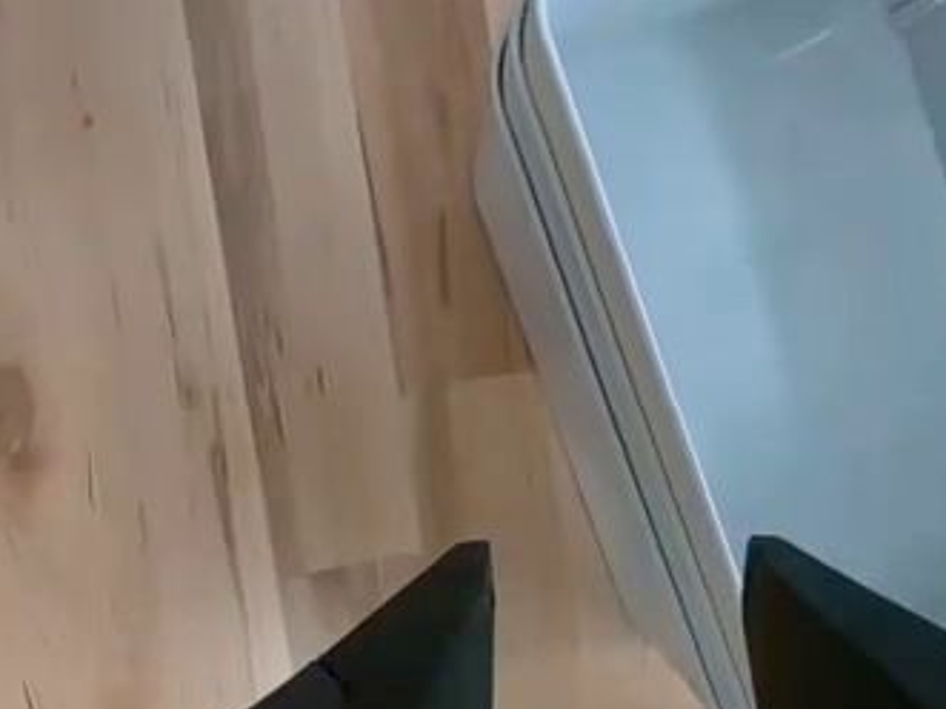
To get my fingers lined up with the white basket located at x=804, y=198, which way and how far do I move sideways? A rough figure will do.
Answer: 8 centimetres right.
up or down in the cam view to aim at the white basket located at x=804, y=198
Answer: Move the hand up.
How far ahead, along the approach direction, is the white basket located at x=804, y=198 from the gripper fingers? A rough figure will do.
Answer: It's 22 centimetres.
